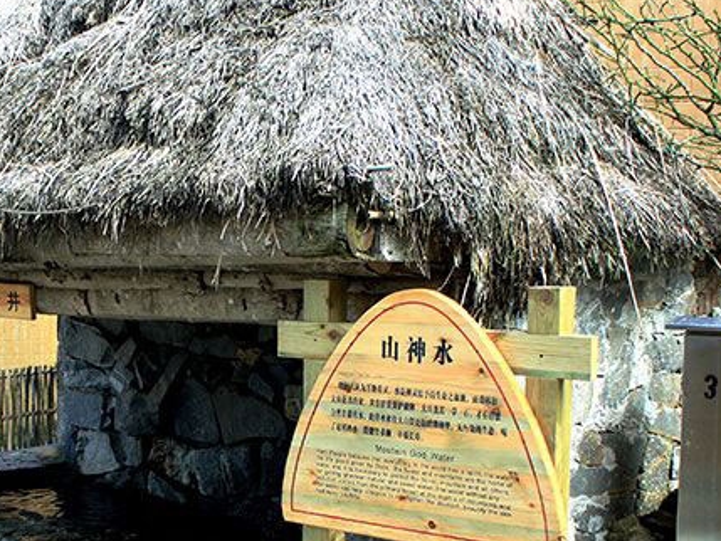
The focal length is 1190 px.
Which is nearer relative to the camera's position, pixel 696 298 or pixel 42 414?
pixel 696 298

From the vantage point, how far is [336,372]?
3.76 metres

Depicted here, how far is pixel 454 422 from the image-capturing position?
3.52 m

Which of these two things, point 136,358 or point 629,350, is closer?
point 629,350

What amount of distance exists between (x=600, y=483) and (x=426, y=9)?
2051 mm

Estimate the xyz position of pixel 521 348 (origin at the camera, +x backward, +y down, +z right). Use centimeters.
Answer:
(-347, 23, 47)

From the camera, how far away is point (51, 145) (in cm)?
499

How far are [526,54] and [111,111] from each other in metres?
1.75

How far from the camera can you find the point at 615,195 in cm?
456

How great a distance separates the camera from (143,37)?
5.29 metres

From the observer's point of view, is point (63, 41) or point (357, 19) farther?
point (63, 41)

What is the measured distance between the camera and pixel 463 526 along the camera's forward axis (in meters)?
3.50

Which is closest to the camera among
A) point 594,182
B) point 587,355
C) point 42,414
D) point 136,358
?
point 587,355

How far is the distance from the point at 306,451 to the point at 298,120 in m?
1.16

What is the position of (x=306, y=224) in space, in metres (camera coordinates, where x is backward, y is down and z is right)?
(-3.84, -0.15, -0.17)

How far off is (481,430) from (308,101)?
4.61 feet

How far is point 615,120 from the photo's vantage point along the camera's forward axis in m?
5.18

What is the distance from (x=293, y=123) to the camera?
13.6ft

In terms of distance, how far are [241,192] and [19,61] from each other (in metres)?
2.48

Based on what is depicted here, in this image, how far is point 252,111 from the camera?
14.2 feet

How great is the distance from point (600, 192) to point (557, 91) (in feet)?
2.14

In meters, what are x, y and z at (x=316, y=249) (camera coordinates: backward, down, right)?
(-3.85, -0.07, -0.14)

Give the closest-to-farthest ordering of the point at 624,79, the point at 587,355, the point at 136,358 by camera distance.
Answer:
the point at 587,355 < the point at 624,79 < the point at 136,358
